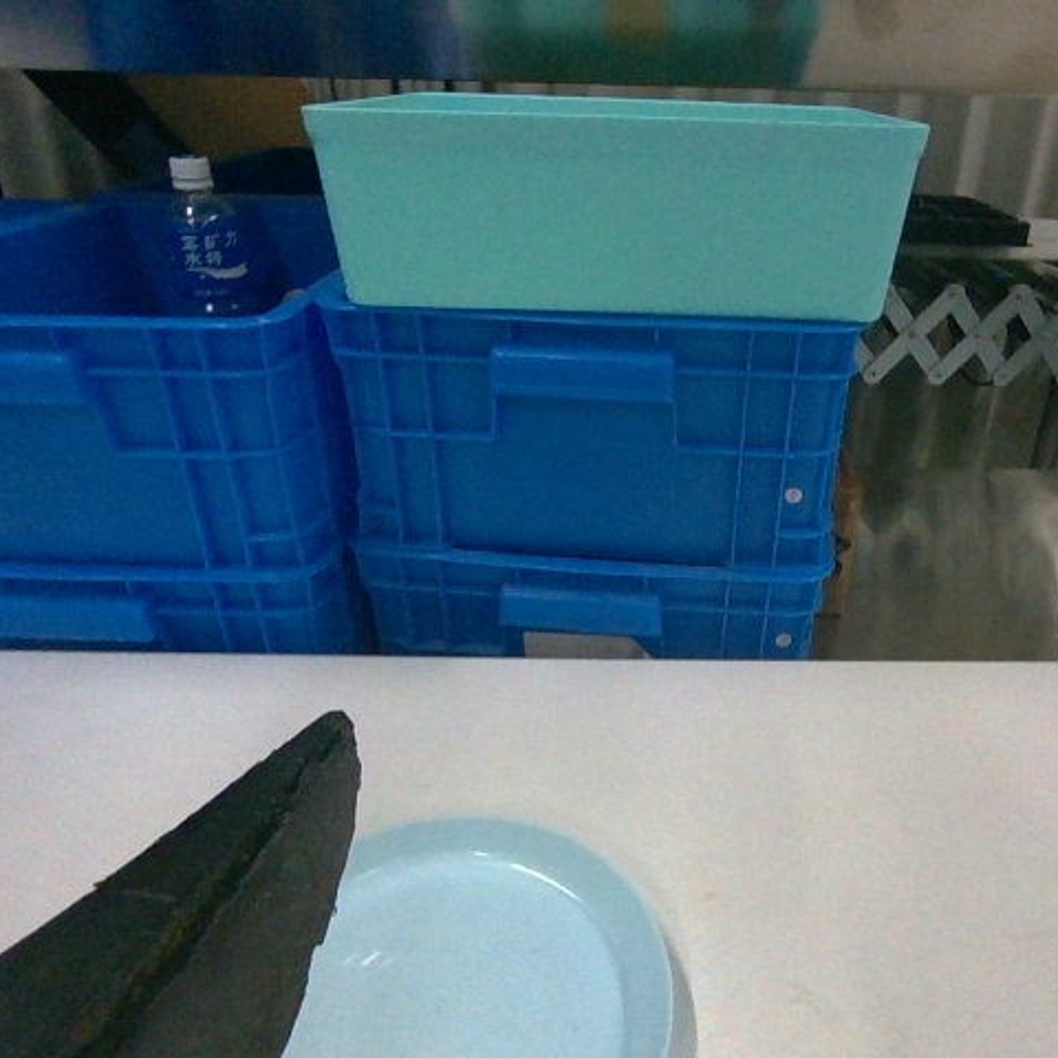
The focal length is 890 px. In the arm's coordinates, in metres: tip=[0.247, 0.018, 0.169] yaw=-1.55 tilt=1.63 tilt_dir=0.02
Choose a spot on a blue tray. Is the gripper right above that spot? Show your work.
Blue tray: pixel (483, 951)
Where the gripper would land: below the image
Error right in the image ≈ -0.074 m
Error up in the image ≈ 0.170 m
Image right, in the arm's axes = (cos(yaw), sin(yaw)) = (cos(-1.55), sin(-1.55)) = (0.021, -1.000)
Image up, in the arm's axes = (-sin(yaw), cos(yaw)) = (1.000, 0.021)
Move = error right × image right + error up × image up = -0.074 × (0.021, -1.000) + 0.170 × (1.000, 0.021) = (0.168, 0.078) m
New position = tip + move = (0.247, 0.018) + (0.168, 0.078) = (0.415, 0.096) m
Length of the move = √(0.168² + 0.078²) = 0.185 m
Lined up (within 0.02 m)? 0.185 ≥ 0.02, so no
